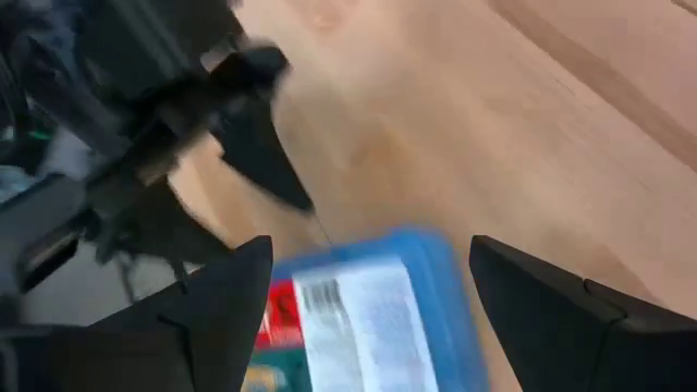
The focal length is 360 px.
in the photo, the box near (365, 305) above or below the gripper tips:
Below.
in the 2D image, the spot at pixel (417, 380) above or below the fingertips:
Below.
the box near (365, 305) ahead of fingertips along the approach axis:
2in.
